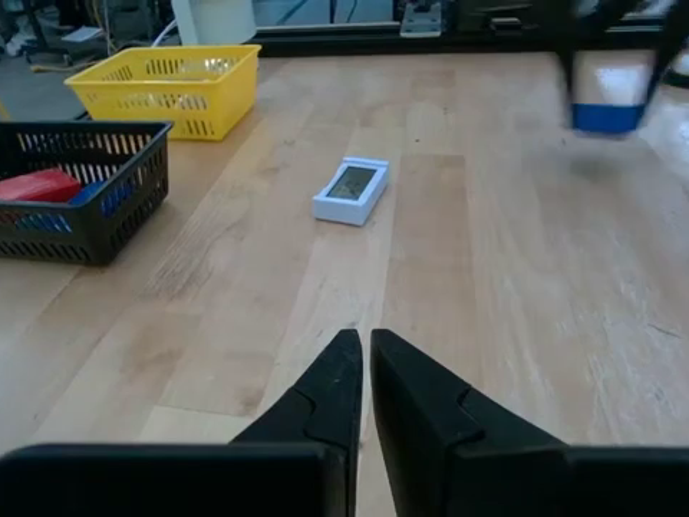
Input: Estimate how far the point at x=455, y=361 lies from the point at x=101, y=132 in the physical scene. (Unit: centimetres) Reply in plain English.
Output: 28.7 cm or so.
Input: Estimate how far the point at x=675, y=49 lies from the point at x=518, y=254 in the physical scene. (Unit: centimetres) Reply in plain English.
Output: 14.8 cm or so.
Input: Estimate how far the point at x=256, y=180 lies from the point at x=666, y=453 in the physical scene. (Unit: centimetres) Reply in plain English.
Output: 34.4 cm or so.
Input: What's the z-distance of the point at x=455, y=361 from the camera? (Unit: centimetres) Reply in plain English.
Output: Maybe 21.6 cm.
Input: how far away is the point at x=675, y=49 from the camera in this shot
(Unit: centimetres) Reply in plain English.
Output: The depth is 27.8 cm.
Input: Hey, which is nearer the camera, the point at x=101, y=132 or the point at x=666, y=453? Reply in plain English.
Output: That would be the point at x=666, y=453.
